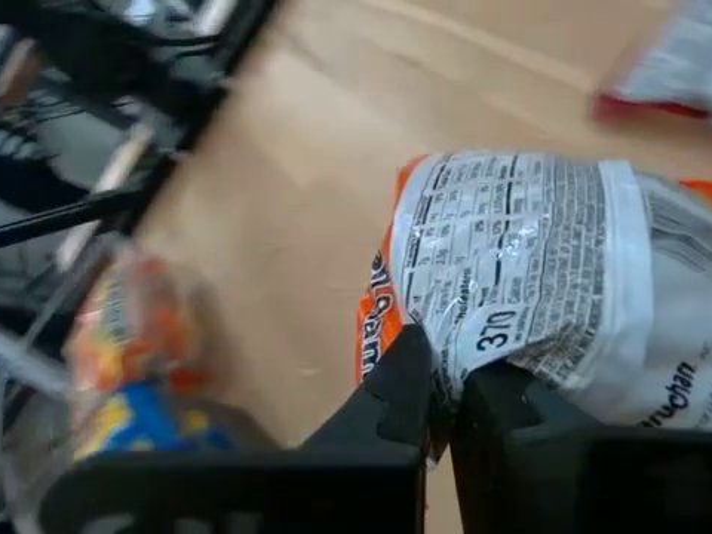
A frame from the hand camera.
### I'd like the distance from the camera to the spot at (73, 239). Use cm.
roughly 74.2cm

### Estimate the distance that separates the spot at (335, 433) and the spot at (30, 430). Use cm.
roughly 76.3cm

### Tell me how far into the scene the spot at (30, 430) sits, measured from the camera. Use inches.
roughly 25.9in

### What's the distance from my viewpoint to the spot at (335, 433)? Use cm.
roughly 6.0cm

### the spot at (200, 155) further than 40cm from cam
yep

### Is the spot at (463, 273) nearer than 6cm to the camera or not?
nope

